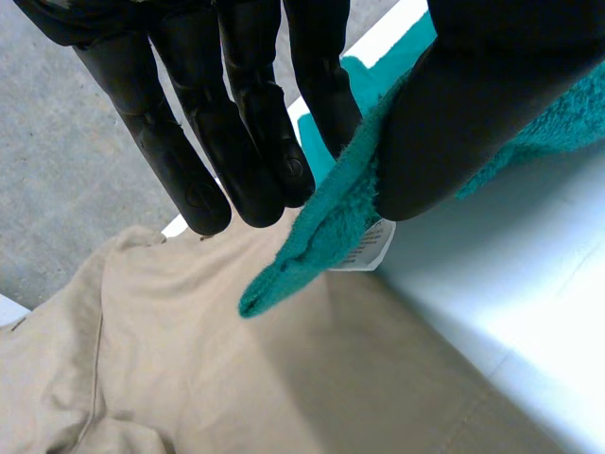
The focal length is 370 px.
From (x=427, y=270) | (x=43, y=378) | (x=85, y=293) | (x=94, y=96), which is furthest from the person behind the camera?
(x=94, y=96)

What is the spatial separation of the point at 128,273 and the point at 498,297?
0.974ft

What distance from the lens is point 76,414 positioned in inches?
9.54

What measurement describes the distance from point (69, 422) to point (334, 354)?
7.03 inches

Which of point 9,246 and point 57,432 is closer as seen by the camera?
point 57,432

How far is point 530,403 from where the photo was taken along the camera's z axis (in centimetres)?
16.1

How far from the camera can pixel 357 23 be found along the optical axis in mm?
660

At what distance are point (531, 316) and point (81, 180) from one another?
57.4cm

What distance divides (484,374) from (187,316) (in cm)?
21.2

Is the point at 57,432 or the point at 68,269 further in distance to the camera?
the point at 68,269

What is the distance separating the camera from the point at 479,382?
174 mm

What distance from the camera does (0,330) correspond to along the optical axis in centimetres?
38.1

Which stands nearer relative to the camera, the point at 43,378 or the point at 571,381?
the point at 571,381

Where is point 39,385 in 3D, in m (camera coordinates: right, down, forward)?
(-0.186, 0.110, 0.259)

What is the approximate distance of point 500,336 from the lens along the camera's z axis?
182mm

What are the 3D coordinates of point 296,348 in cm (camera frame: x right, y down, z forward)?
(-0.4, 7.3, 22.8)

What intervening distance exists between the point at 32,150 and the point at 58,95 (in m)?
0.084

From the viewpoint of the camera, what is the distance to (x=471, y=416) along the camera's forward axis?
166 mm

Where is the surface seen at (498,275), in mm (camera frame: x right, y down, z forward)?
(107, 25, 202)

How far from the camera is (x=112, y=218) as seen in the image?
22.38 inches

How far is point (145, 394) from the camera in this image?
0.846 feet

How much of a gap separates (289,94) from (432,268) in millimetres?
505

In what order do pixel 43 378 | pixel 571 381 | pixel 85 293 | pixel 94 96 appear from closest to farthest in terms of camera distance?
pixel 571 381
pixel 43 378
pixel 85 293
pixel 94 96
